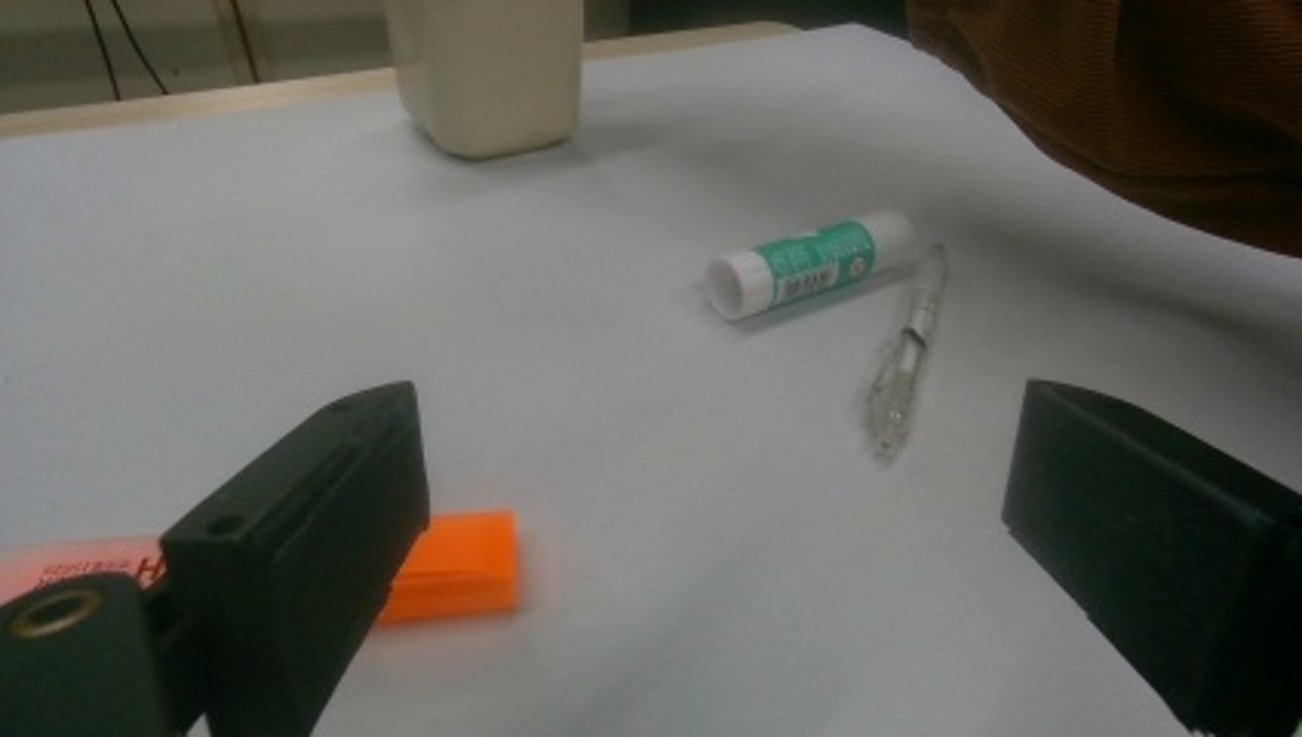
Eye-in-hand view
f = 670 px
Jaw opening for the glue stick at x=815, y=262? Round it. -> 2 cm.
Tell me the distance between the glue stick at x=815, y=262 and the pen at x=892, y=394. Round it. -> 6 cm.
